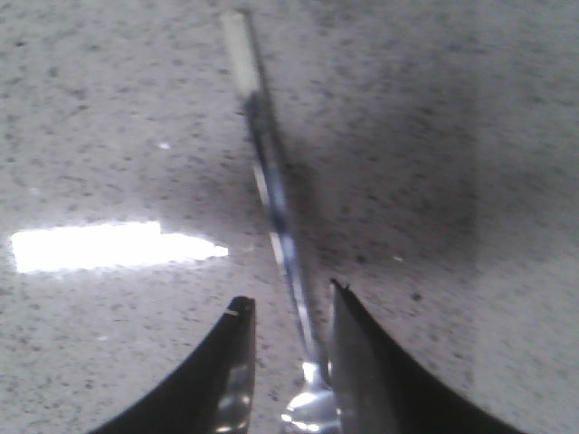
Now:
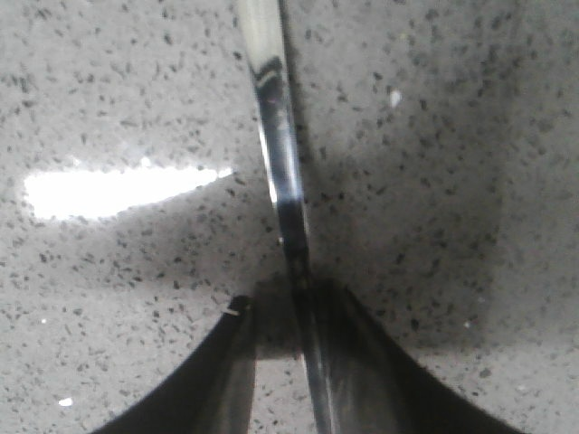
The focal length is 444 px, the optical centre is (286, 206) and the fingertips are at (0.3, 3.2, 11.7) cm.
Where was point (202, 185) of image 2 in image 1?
[203, 161]
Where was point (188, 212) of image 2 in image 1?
[194, 181]
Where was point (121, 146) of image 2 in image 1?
[146, 135]
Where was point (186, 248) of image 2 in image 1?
[194, 208]
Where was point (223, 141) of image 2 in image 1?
[215, 129]
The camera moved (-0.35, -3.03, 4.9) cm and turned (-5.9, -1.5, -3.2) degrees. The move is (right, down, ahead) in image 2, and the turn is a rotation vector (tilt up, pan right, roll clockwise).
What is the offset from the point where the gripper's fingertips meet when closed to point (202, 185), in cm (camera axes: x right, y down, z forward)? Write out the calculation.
Same point in image 1: (203, 161)
Lens distortion: small
Without the rotation = (203, 161) rotated by (5.9, 1.5, 3.2) degrees = (218, 110)
Disparity in y = 110 - 185 = -75 px
Pixels from centre = 110 - 206 = -96 px
Depth = (focal length × move down - pixels from centre × move ahead) / disparity = (444 × (-3.03) - (-96) × 4.9) / (-75) = (-1345.32 - (-470.4)) / (-75) = -874.92 / (-75) = 11.7 cm
Right of the camera = (x - centre x) × depth / focal length = (202 - 286) × 11.7 / 444 = -2.2 cm
Down from the camera = (y - centre y) × depth / focal length = (185 - 206) × 11.7 / 444 = -0.6 cm
Offset = (right, down, depth) - fingertips = (-2.2, -0.6, 11.7) - (0.3, 3.2, 11.7) = (-2.5, -3.8, 0.0) cm
Would the fingertips close on that exact spot? no
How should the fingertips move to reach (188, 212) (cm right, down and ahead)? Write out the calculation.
Same point in image 1: (194, 181)
Lens distortion: small
Without the rotation = (194, 181) rotated by (5.9, 1.5, 3.2) degrees = (208, 130)
Disparity in y = 130 - 212 = -82 px
Pixels from centre = 130 - 206 = -76 px
Depth = (focal length × move down - pixels from centre × move ahead) / disparity = (444 × (-3.03) - (-76) × 4.9) / (-82) = (-1345.32 - (-372.4)) / (-82) = -972.92 / (-82) = 11.9 cm
Right of the camera = (x - centre x) × depth / focal length = (188 - 286) × 11.9 / 444 = -2.6 cm
Down from the camera = (y - centre y) × depth / focal length = (212 - 206) × 11.9 / 444 = 0.2 cm
Offset = (right, down, depth) - fingertips = (-2.6, 0.2, 11.9) - (0.3, 3.2, 11.7) = (-2.9, -3.0, 0.2) cm
Would the fingertips close on that exact spot? no
